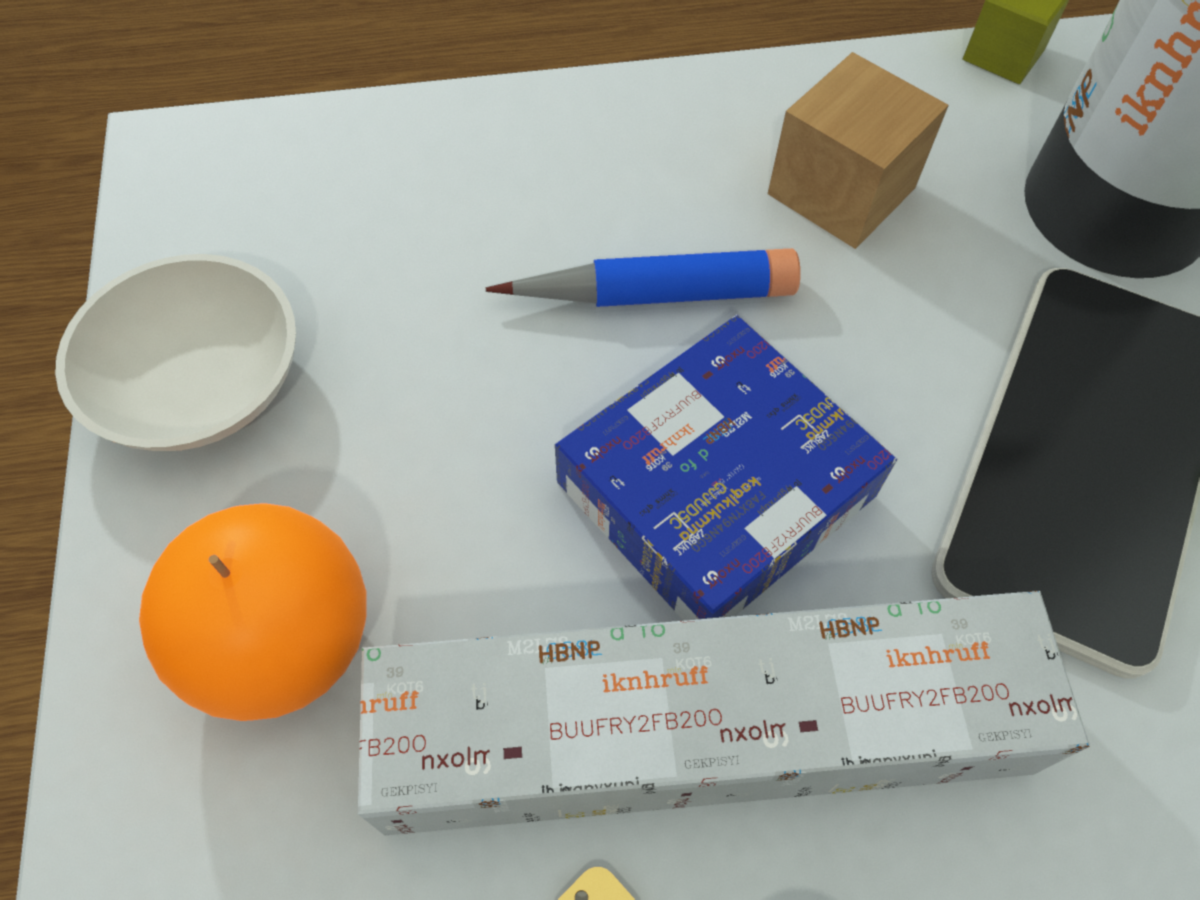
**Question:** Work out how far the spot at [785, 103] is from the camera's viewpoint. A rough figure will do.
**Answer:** 442 millimeters

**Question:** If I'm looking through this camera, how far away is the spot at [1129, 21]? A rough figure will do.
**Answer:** 335 millimeters

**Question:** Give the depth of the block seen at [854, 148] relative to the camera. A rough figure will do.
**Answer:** 367 millimeters

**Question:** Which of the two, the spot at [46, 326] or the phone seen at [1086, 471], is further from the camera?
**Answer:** The spot at [46, 326]

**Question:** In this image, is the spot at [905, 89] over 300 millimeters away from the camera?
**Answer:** Yep

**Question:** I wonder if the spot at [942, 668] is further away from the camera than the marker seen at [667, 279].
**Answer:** Nope

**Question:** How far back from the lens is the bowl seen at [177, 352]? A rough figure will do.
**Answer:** 369 millimeters

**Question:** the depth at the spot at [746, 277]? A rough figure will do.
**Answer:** 375 millimeters

